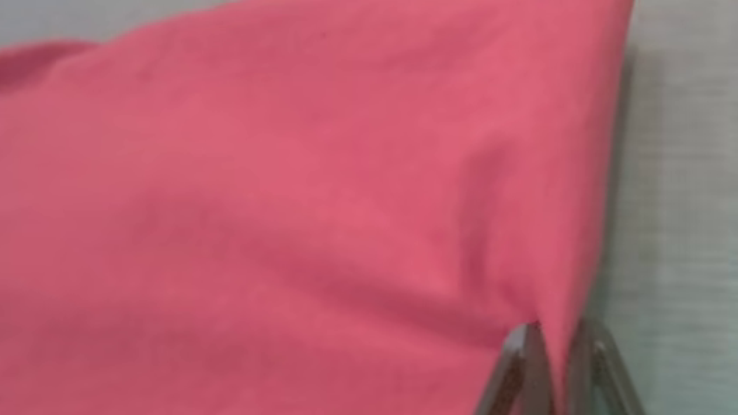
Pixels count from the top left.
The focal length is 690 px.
Which is the more faraway one, the surface at column 420, row 351 or the surface at column 257, row 226? Answer: The surface at column 257, row 226 is more distant.
What's the camera's distance to the surface at column 546, row 16? In metres, please. Answer: Roughly 0.135 m.
How far off is the surface at column 546, row 338 from whoever took this picture? In metres, please. Answer: 0.093 m.
which one is more distant the surface at column 462, row 286 or the surface at column 505, row 53 Answer: The surface at column 505, row 53.
Give me the range from the camera to the surface at column 495, row 159. In metres, please. Answer: Roughly 0.119 m from the viewpoint.
